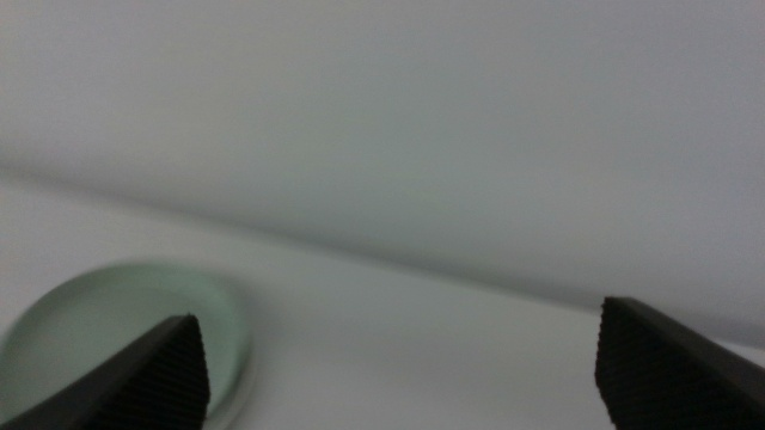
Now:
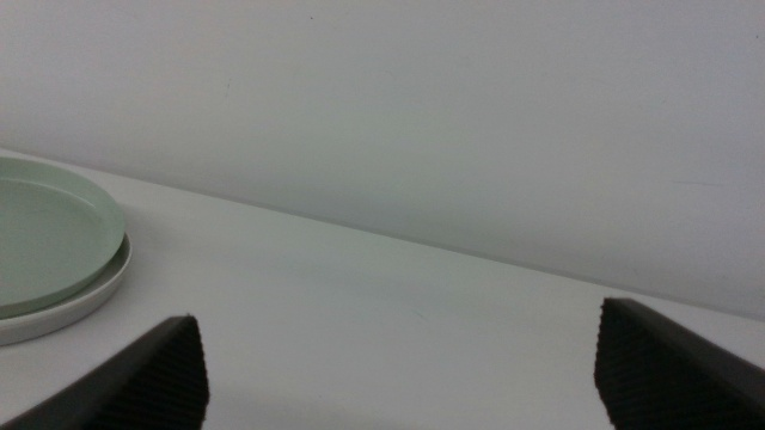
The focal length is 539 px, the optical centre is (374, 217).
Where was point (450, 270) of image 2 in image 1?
[573, 336]
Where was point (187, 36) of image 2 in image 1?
[282, 103]
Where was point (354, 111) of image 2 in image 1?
[459, 163]
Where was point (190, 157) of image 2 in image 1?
[299, 210]
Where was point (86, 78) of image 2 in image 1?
[195, 147]
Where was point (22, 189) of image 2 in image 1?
[153, 288]
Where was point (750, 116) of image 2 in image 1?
out of view
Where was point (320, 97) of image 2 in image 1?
[422, 151]
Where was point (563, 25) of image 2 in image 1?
[713, 59]
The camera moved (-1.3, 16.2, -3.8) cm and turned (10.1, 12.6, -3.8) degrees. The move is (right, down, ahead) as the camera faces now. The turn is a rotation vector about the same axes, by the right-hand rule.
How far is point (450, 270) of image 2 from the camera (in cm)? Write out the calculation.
Match in image 1: (573, 336)
Lens distortion: small
With the camera's turn undone = (573, 336) rotated by (-10.1, -12.6, 3.8) degrees = (442, 441)
Shift in y = 441 - 270 = 171 px
Pixels from centre = 441 - 217 = 224 px
Depth = (focal length * move down - pixels from centre * move ahead) / shift = (539 * 16.2 - 224 * (-3.8)) / 171 = (8731.8 - (-851.2)) / 171 = 9583 / 171 = 56.0 cm
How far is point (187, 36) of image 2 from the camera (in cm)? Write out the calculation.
Match in image 1: (282, 103)
Lens distortion: small
With the camera's turn undone = (282, 103) rotated by (-10.1, -12.6, 3.8) degrees = (162, 186)
Shift in y = 186 - 36 = 150 px
Pixels from centre = 186 - 217 = -31 px
Depth = (focal length * move down - pixels from centre * move ahead) / shift = (539 * 16.2 - (-31) * (-3.8)) / 150 = (8731.8 - 117.8) / 150 = 8614 / 150 = 57.4 cm
